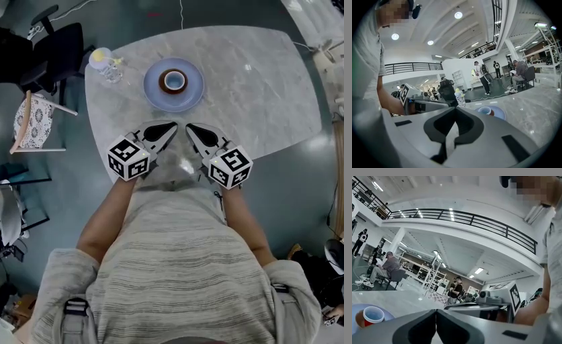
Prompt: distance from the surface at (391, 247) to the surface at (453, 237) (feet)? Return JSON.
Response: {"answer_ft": 8.2}

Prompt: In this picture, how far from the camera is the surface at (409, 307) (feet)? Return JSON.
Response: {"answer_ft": 1.3}

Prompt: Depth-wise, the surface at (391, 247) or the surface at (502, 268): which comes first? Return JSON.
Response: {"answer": "surface at (391, 247)"}

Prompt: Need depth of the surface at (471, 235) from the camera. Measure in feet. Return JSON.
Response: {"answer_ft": 7.5}

